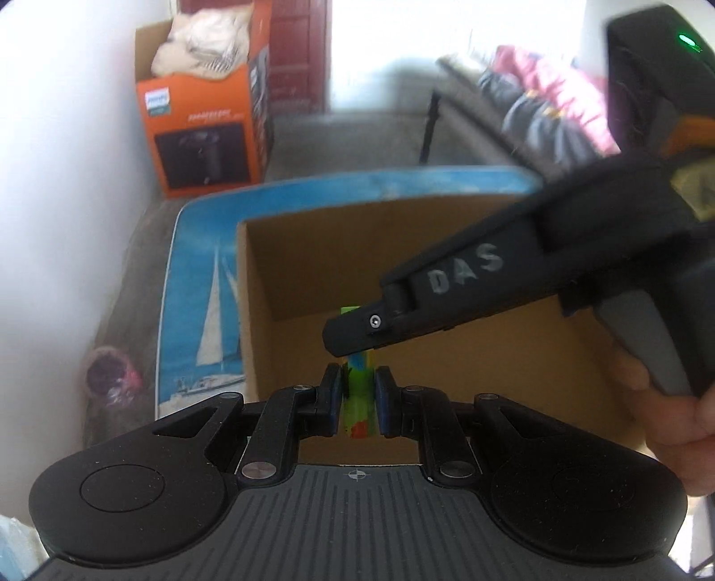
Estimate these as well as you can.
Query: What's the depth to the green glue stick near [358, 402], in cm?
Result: It's about 13.1 centimetres away.
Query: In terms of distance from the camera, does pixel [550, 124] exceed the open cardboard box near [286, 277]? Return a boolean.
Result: True
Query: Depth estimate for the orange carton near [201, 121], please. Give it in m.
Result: Maybe 0.933 metres.
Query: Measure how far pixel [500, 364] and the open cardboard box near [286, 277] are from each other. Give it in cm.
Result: approx 19.1 centimetres
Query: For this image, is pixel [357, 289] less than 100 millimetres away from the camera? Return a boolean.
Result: False
